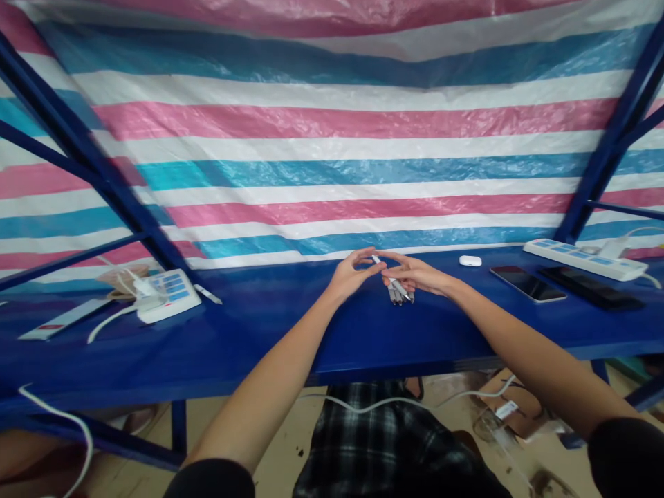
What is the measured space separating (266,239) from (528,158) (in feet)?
2.519

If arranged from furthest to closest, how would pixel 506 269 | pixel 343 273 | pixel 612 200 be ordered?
pixel 506 269 → pixel 612 200 → pixel 343 273

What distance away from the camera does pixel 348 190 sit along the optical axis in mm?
565

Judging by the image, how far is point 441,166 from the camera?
53.2 cm

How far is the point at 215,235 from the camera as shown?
2.233 ft

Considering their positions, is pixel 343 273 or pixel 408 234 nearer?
pixel 343 273

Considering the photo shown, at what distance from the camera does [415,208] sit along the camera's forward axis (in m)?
0.581

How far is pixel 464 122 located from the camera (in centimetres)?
47.5

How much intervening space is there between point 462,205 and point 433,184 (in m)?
0.129

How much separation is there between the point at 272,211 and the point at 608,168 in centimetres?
83.5

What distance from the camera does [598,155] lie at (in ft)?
1.347

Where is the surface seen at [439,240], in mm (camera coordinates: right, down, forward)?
(337, -37, 637)

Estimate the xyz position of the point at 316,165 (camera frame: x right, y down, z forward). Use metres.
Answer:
(-0.033, -0.267, 0.540)

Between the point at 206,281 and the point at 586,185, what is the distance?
3.770ft

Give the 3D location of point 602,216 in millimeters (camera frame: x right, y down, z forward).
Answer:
(807, -130, 517)

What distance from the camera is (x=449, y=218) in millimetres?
609

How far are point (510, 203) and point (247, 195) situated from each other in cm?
71.0

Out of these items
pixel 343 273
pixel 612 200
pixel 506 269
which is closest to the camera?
pixel 343 273

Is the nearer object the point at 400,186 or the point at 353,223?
the point at 400,186

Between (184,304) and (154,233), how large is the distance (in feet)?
0.936

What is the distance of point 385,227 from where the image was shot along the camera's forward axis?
2.051 feet

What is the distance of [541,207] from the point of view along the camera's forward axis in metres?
0.532

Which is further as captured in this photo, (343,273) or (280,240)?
(280,240)
